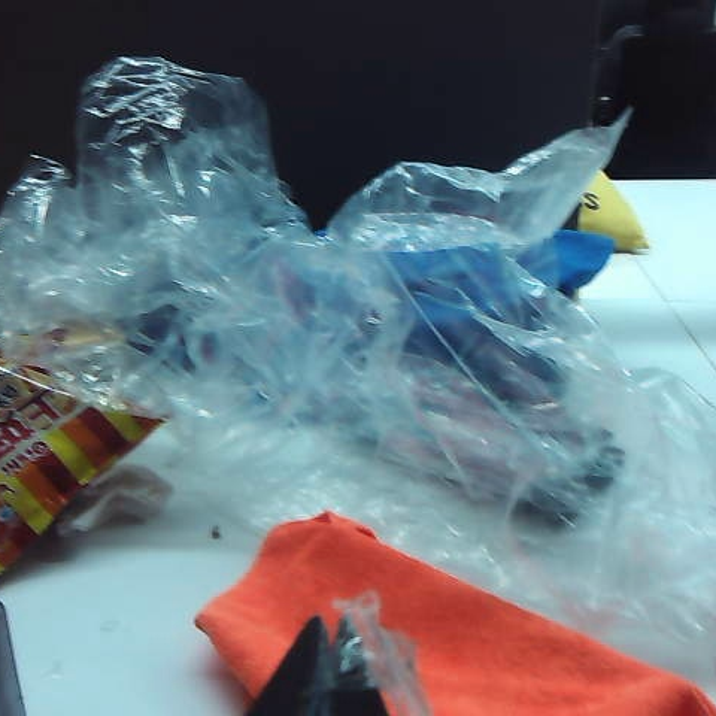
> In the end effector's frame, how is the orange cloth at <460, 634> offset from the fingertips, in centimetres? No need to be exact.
It's 4 centimetres to the right, 18 centimetres down and 13 centimetres forward.
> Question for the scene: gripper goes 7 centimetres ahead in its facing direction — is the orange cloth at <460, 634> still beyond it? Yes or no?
Yes
